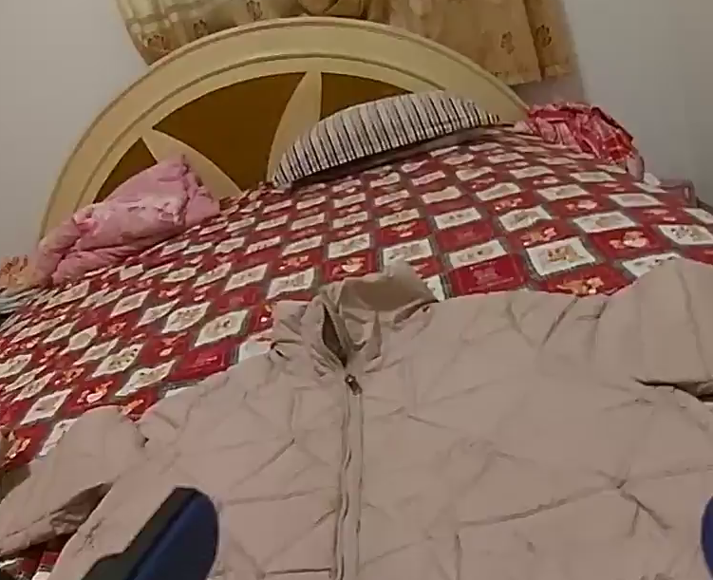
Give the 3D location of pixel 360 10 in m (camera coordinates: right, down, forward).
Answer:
(-0.015, -0.846, 1.636)

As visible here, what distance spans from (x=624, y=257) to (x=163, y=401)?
1.838ft

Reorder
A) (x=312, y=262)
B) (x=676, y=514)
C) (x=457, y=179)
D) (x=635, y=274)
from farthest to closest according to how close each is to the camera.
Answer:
(x=457, y=179) → (x=312, y=262) → (x=635, y=274) → (x=676, y=514)

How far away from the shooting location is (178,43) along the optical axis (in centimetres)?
172.1

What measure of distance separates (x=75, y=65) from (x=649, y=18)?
1.92 meters

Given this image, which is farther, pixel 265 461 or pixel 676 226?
pixel 676 226

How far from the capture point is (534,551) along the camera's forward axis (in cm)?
28.1

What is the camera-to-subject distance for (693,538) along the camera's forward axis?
0.799 feet

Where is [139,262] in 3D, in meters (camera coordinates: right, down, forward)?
(-0.574, -0.077, 1.464)

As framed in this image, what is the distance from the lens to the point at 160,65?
168.2 centimetres

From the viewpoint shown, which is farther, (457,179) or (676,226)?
(457,179)

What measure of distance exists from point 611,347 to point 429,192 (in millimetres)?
778

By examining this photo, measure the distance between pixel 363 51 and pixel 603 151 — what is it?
2.471ft

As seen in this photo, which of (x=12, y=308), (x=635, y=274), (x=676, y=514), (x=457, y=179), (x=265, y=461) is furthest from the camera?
(x=12, y=308)

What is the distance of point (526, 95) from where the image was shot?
1.70 metres

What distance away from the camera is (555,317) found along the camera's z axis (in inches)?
21.28

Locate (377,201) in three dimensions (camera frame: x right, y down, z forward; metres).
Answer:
(0.042, -0.190, 1.252)

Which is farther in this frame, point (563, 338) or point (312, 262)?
point (312, 262)

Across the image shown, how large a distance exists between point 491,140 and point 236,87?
78.2 cm

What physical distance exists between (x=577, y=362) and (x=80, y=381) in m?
0.71

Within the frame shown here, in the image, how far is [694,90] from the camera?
164.6 centimetres

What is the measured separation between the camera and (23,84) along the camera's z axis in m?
1.75

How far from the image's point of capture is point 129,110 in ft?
5.70
